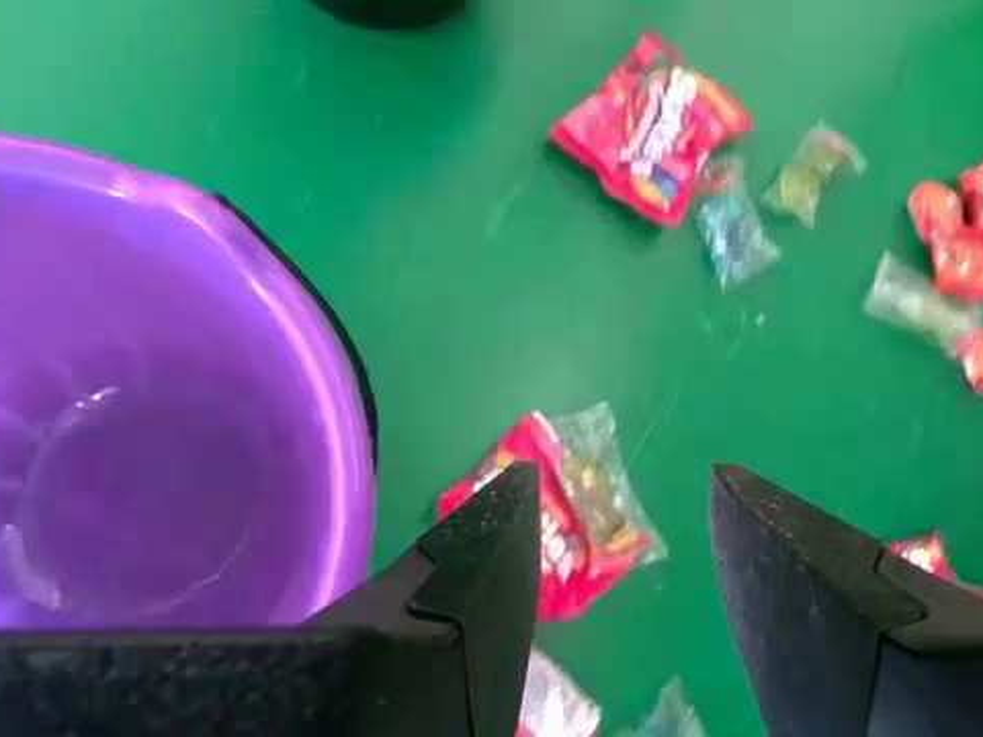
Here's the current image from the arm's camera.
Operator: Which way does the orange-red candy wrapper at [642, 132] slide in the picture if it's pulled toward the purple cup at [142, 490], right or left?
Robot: Left
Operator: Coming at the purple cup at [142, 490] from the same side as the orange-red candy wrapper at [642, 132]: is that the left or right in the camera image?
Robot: Right
